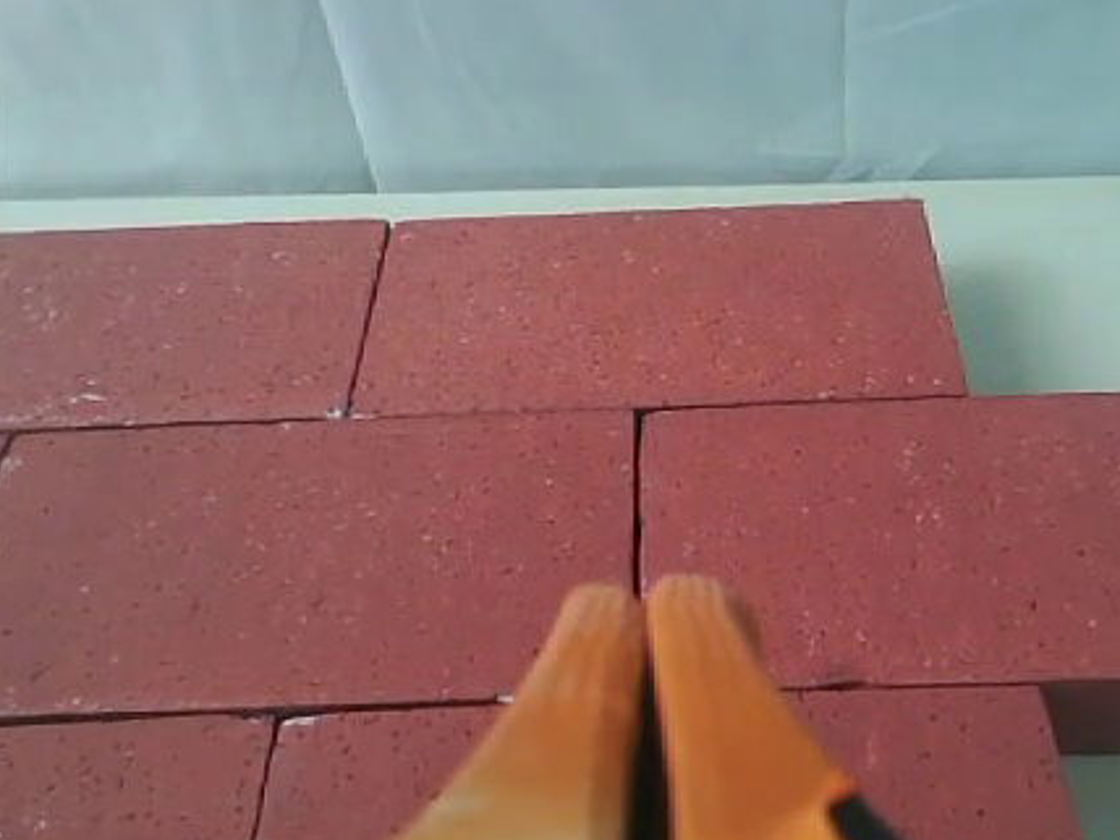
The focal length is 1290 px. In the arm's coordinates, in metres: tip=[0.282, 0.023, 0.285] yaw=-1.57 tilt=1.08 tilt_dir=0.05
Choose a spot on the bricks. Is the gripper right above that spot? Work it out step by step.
Bricks: pixel (297, 545)
Going straight down, the gripper lands: below the image
Offset right in the image ~ -0.145 m
Offset up in the image ~ 0.188 m
Image right, in the arm's axes = (cos(yaw), sin(yaw)) = (cos(-1.57), sin(-1.57)) = (0.001, -1.000)
Image up, in the arm's axes = (-sin(yaw), cos(yaw)) = (1.000, 0.001)
Move = offset right * image right + offset up * image up = -0.145 * (0.001, -1.000) + 0.188 * (1.000, 0.001) = (0.188, 0.145) m
New position = tip + move = (0.282, 0.023) + (0.188, 0.145) = (0.470, 0.168) m
Distance to move = sqrt(0.188**2 + 0.145**2) = 0.237 m
Lined up (within 0.02 m)? 0.237 >= 0.02, so no
